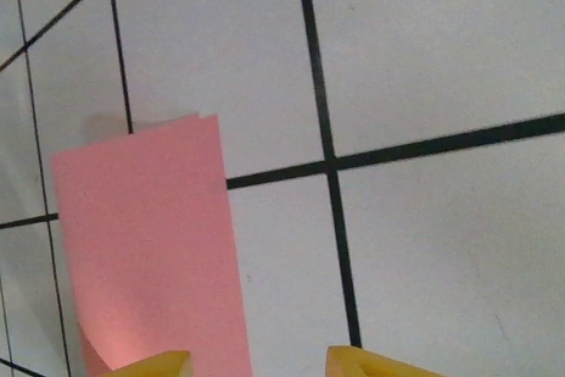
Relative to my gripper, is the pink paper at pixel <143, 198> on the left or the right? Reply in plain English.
The pink paper at pixel <143, 198> lies to the gripper's left.
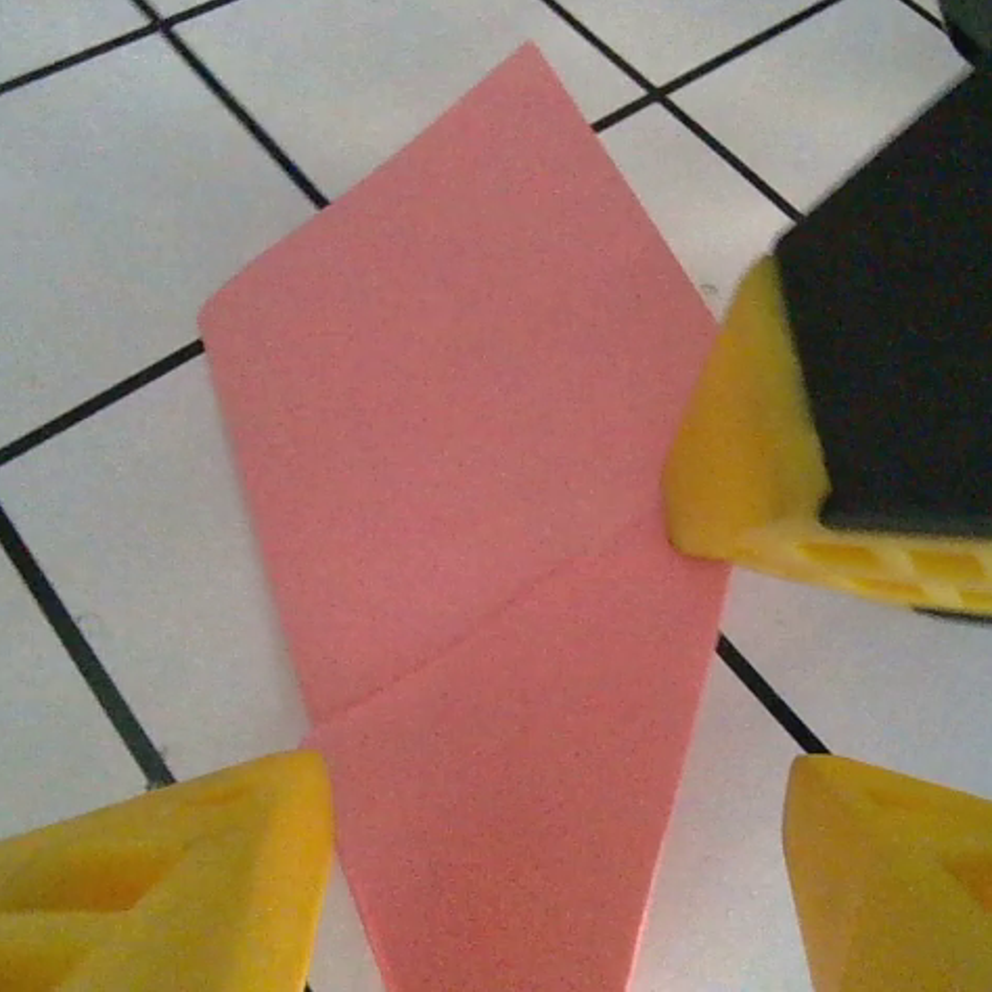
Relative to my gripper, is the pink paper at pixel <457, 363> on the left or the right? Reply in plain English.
The pink paper at pixel <457, 363> lies to the gripper's left.
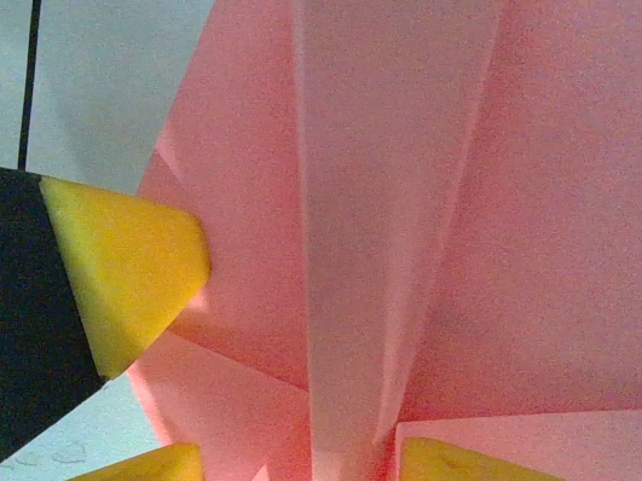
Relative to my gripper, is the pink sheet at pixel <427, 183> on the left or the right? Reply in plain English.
The pink sheet at pixel <427, 183> lies to the gripper's right.
